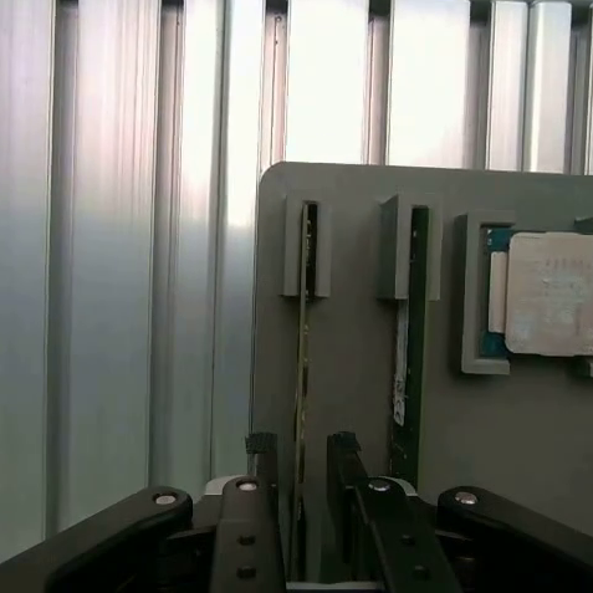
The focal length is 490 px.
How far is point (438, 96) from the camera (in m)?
0.19
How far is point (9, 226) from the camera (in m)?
0.19
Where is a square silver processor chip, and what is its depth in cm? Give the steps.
Location: (561, 296)
Edges: (561, 355), (567, 232)
Span in pixels = sqrt((567 - 561)^2 + (355 - 232)^2) = 123 px
Physical span ≈ 4.3 cm
Distance from the camera = focal length * physical span / span in pixels = 490 * 4.3 / 123 = 17.1 cm
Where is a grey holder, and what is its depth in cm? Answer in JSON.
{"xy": [351, 368], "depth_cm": 18.2}
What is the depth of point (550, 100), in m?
0.19
